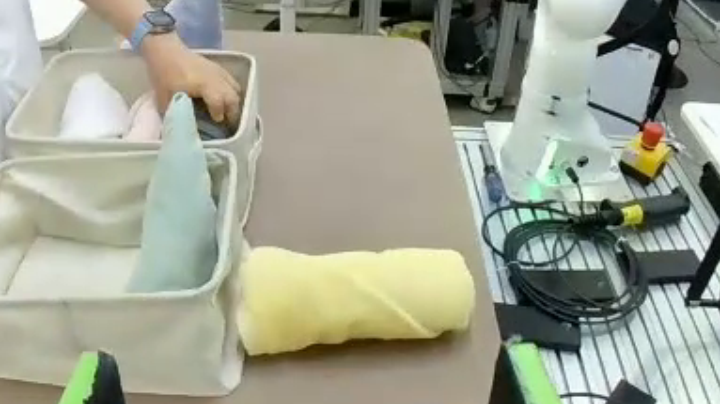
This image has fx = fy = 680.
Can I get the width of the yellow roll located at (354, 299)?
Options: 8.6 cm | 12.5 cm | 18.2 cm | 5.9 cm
8.6 cm
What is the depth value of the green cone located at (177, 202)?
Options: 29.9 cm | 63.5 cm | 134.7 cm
63.5 cm
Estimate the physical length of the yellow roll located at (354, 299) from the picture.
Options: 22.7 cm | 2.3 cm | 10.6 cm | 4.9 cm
22.7 cm
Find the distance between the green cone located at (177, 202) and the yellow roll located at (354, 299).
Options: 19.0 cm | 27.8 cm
19.0 cm
